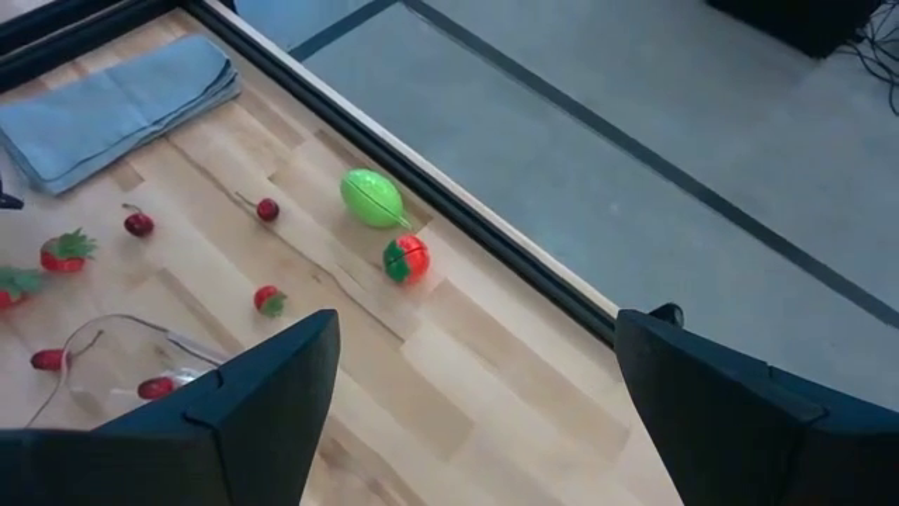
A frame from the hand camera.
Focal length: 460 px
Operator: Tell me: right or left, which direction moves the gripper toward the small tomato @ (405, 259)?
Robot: left
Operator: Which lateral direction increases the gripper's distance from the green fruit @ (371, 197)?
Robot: right
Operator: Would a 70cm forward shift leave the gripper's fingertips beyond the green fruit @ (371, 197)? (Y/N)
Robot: Y
